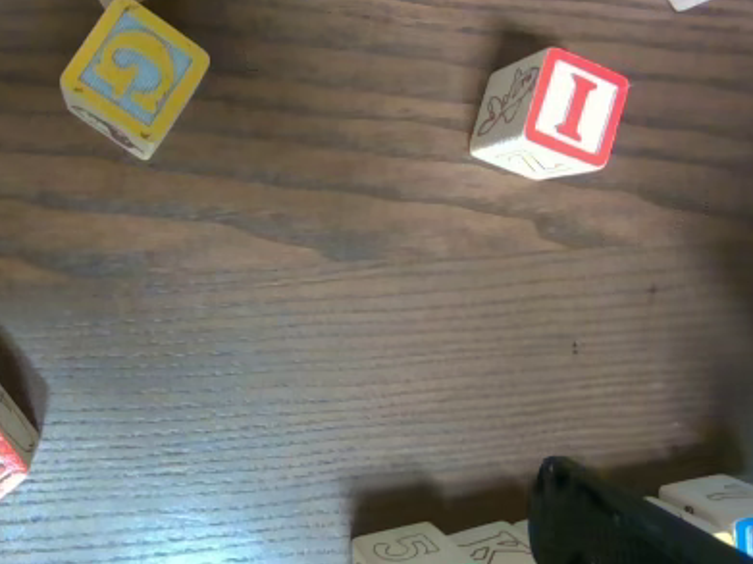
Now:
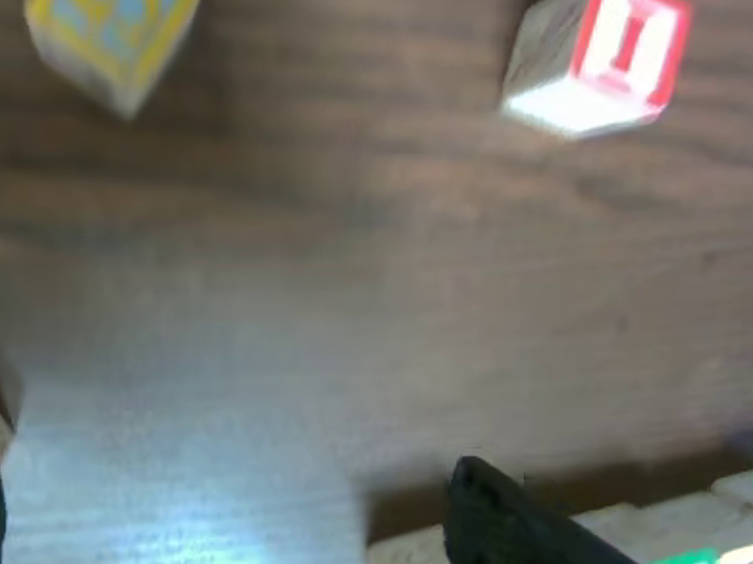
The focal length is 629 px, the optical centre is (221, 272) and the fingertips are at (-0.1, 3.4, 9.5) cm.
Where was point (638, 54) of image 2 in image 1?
[583, 121]
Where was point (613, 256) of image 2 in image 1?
[567, 288]
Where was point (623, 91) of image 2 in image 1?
[570, 150]
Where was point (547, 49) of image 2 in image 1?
[507, 110]
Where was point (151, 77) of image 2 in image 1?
[164, 134]
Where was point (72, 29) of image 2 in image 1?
[98, 96]
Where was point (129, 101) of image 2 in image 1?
[145, 153]
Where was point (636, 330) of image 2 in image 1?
[589, 353]
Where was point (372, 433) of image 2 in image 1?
[354, 439]
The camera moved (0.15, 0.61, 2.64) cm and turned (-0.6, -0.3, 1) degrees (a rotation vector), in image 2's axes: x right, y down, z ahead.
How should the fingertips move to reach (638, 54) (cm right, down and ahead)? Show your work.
Same point in image 1: (583, 121)
Lens distortion: small
With the camera's turn undone = (583, 121) rotated by (0.6, 0.3, -1) degrees = (586, 107)
Disparity in y = 107 - 54 = 53 px
Pixels from centre = 107 - 272 = -165 px
Depth = (focal length * move down - pixels from centre * move ahead) / disparity = (629 * 0.61 - (-165) * 2.64) / 53 = (383.69 - (-435.6)) / 53 = 819.29 / 53 = 15.5 cm
Right of the camera = (x - centre x) * depth / focal length = (638 - 221) * 15.5 / 629 = 10.3 cm
Down from the camera = (y - centre y) * depth / focal length = (54 - 272) * 15.5 / 629 = -5.4 cm
From the fingertips = (right, down, depth) - fingertips = (10.3, -5.4, 15.5) - (-0.1, 3.4, 9.5) = (10.4, -8.8, 6.0) cm
Between the fingers? no
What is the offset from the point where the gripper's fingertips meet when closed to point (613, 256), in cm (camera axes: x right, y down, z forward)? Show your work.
Same point in image 1: (567, 288)
Lens distortion: small
With the camera's turn undone = (567, 288) rotated by (0.6, 0.3, -1) degrees = (571, 275)
Disparity in x = 571 - 613 = -42 px
Pixels from centre = 571 - 221 = 350 px
Depth = (focal length * move right - pixels from centre * move ahead) / disparity = (629 * 0.15 - 350 * 2.64) / (-42) = (94.35 - 924) / (-42) = -829.65 / (-42) = 19.8 cm
Right of the camera: about 12.5 cm
Down from the camera: about -0.5 cm
From the fingertips = (right, down, depth) - fingertips = (12.5, -0.5, 19.8) - (-0.1, 3.4, 9.5) = (12.6, -3.9, 10.3) cm
Between the fingers? no
